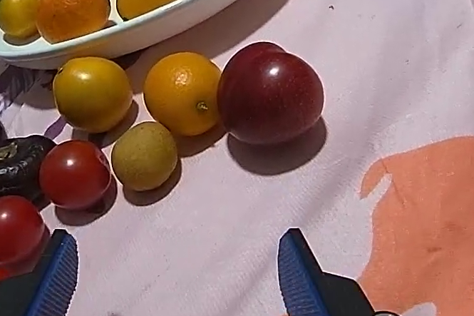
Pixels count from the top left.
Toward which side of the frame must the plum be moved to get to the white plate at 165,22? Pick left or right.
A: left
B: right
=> A
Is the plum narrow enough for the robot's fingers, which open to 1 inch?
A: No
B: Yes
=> A
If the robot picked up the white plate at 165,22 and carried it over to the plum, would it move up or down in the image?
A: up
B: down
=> B
